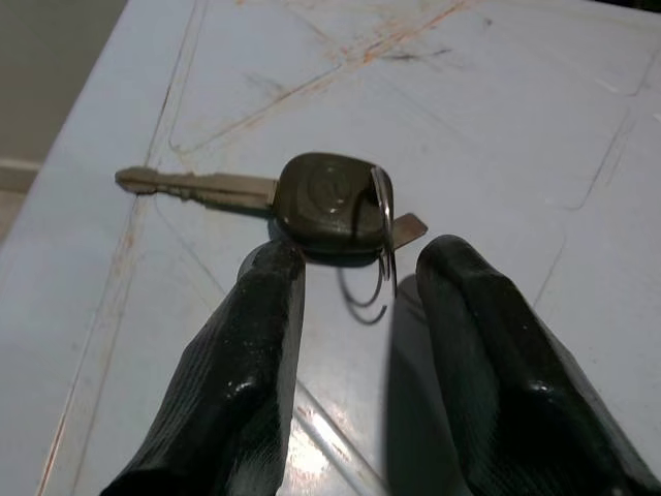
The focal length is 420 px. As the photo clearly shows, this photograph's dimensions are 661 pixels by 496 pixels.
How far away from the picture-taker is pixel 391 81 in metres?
0.178

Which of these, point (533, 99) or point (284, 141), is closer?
point (284, 141)

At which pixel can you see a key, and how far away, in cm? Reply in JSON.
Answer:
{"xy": [325, 196], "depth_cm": 11.4}

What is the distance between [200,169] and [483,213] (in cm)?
9.2

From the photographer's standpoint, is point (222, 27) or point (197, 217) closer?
point (197, 217)

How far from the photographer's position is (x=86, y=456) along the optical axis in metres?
0.079

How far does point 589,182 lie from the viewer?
0.160m

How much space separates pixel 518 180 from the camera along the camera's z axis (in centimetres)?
15.2

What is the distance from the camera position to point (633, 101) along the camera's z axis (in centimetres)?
20.7

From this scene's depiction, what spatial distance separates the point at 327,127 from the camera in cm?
15.2

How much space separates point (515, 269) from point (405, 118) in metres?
0.073

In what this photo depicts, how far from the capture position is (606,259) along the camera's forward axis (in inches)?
5.34

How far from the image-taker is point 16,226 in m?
0.105

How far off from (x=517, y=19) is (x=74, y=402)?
10.96 inches

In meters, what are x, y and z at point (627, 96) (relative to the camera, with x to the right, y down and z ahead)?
(0.151, -0.072, 0.209)

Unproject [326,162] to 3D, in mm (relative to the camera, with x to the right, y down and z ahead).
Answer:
(-1, -23, 123)

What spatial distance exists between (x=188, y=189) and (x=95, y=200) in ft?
0.081

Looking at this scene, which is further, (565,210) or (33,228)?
(565,210)
